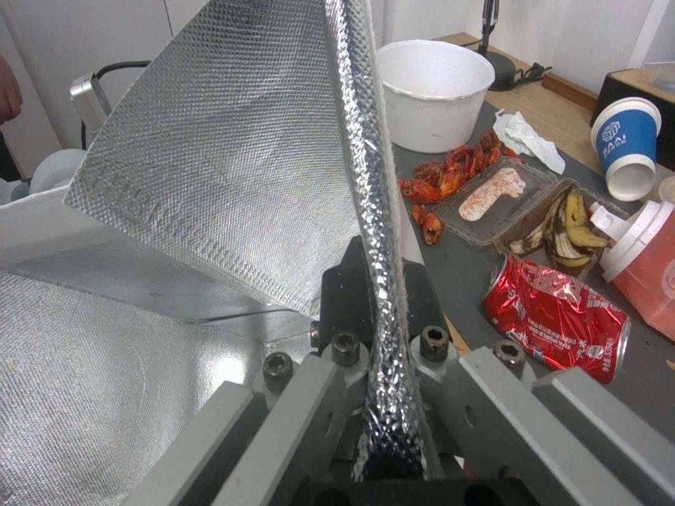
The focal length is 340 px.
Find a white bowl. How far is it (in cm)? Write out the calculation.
Location: (436, 83)
Opposite edges: (435, 41), (435, 152)
Span in the image = 152 − 41 = 111 px
Real span ≈ 20.5 cm
Depth = focal length × real span / span in the image = 340 × 20.5 / 111 = 62.8 cm
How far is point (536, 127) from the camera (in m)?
0.674
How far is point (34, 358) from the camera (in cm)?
21.2
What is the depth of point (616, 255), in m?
0.388
